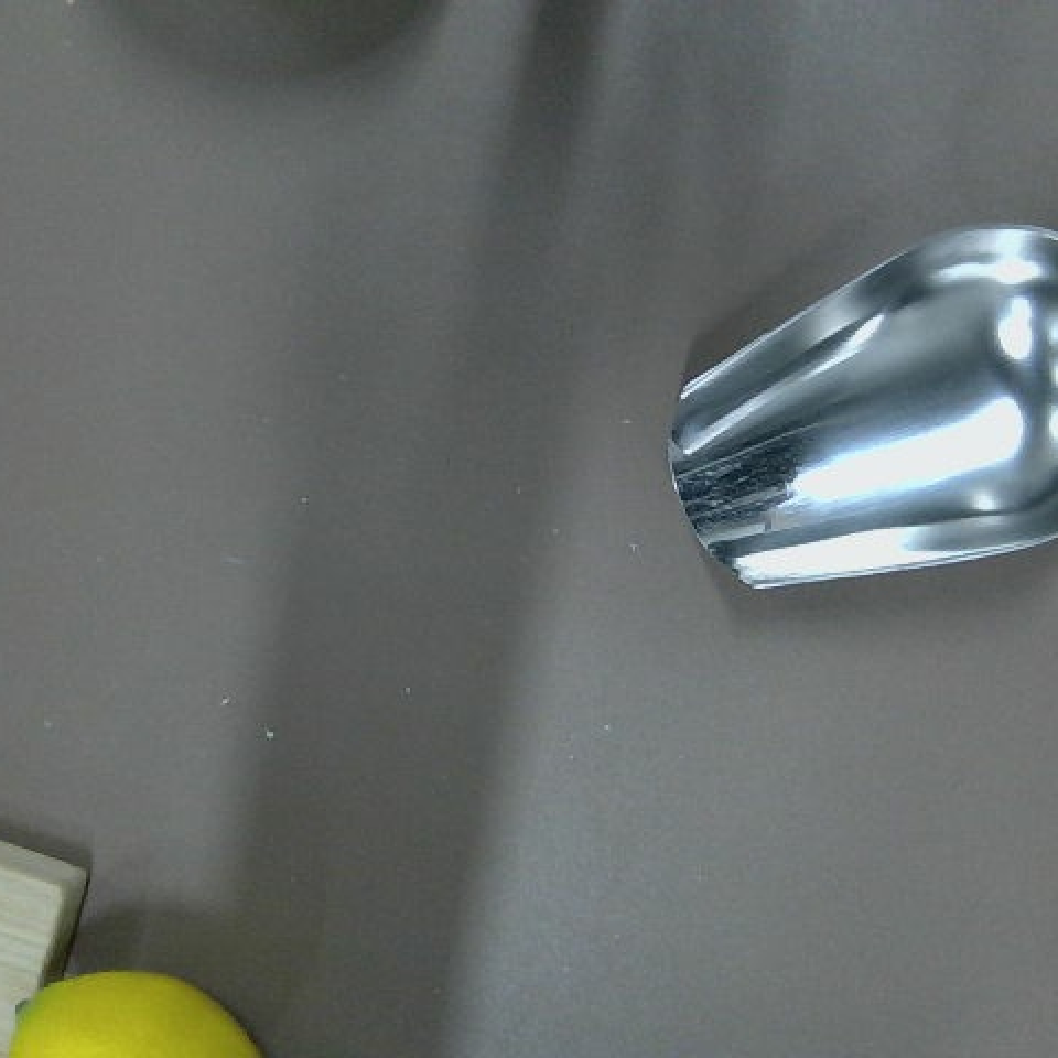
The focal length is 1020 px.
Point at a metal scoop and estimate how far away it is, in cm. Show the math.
Position in the image: (953, 408)
Edge pixels: (969, 229), (1026, 546)
Apparent span = sqrt((1026 - 969)^2 + (546 - 229)^2) = 322 px
True span ≈ 9.6 cm
Distance = focal length * true span / apparent span = 1020 * 9.6 / 322 = 30.4 cm
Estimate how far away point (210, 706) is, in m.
0.353
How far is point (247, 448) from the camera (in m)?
0.349
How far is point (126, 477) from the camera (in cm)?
35.1
